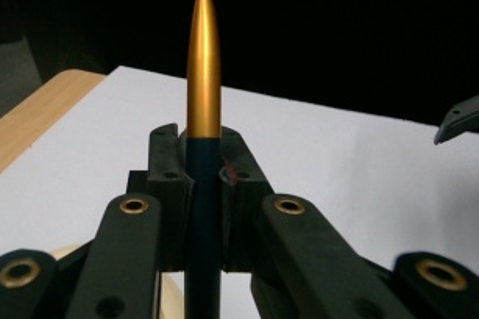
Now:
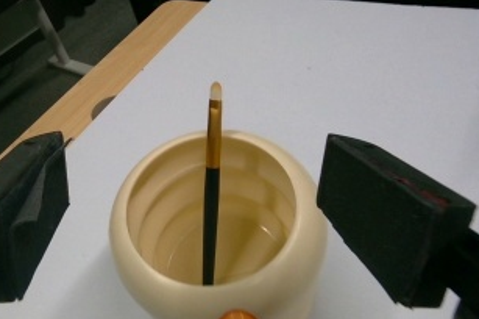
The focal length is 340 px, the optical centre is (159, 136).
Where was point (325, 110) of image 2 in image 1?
hidden
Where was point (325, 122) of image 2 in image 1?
hidden
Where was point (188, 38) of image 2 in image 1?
[83, 113]
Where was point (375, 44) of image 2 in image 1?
[255, 132]
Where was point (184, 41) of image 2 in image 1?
[79, 116]
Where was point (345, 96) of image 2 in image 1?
hidden
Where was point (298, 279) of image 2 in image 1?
out of view
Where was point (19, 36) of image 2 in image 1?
out of view
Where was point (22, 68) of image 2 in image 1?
out of view
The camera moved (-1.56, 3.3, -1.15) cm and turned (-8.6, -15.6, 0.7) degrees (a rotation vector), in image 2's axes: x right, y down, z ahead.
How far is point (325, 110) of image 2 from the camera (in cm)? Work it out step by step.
Same point in image 1: hidden, so can't triangulate
Depth by eye ≈ 29.9 cm
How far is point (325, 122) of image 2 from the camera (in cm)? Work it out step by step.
Same point in image 1: hidden, so can't triangulate
Depth by eye ≈ 29.0 cm
